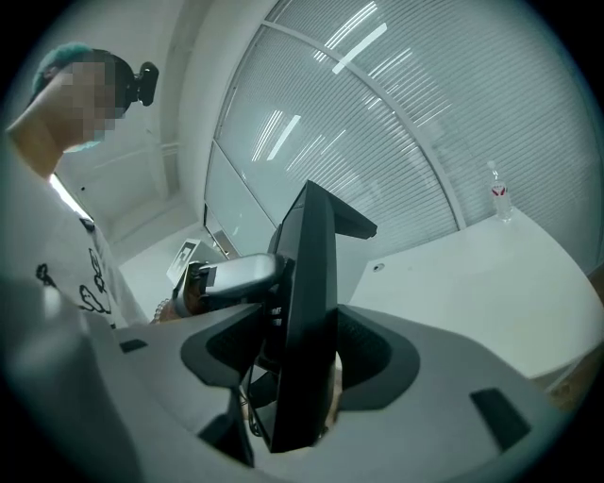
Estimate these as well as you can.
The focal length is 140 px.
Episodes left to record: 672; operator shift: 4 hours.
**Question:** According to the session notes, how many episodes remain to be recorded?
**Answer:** There are 672 episodes left to record.

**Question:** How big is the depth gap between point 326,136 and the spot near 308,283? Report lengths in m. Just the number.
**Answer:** 0.541

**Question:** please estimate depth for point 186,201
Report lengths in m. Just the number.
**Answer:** 2.697

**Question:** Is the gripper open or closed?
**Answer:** It appears closed.

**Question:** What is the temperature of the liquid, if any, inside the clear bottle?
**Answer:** The photo cannot show that.

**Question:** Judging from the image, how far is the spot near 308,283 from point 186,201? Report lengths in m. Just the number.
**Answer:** 3.831

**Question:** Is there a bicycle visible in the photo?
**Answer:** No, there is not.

